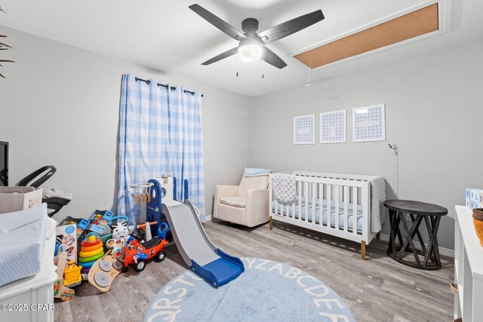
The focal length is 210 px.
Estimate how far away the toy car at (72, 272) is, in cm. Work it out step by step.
Edges: (70, 260), (70, 288)
Real span ≈ 23.4 cm
Span in pixels = 288 − 260 = 28 px
Distance from the camera = focal length × real span / span in pixels = 210 × 23.4 / 28 = 175.5 cm
